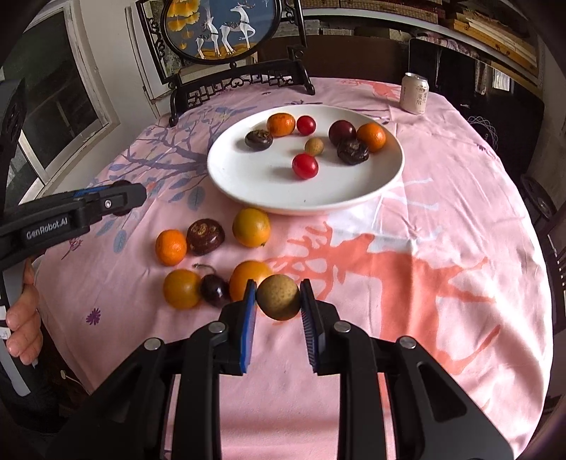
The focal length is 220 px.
- Measure how much further back the spot at [266, 179] is relative to the spot at [329, 298].
[1] 0.063 metres
[2] 0.042 metres
[3] 0.093 metres
- 3
- Measure how much further back the spot at [314, 69] is relative to the spot at [341, 128].
[1] 0.671 metres
[2] 1.139 metres
[3] 1.934 metres
[4] 3.283 metres
- 1
- Measure how much further back the spot at [221, 169] is relative to the spot at [374, 380].
[1] 0.058 metres
[2] 0.112 metres
[3] 0.424 metres
[4] 0.218 metres
- 4
- Judging from the image, how far is the spot at [374, 380] from the spot at [266, 179]?
[1] 0.161 metres
[2] 0.248 metres
- 2
- how far is the spot at [221, 169] from the spot at [377, 153] in real life
[1] 0.133 metres
[2] 0.209 metres
- 2
- Can you tell how far the spot at [377, 153] is from the camera?
[1] 0.261 metres
[2] 0.167 metres
[3] 0.106 metres
- 1
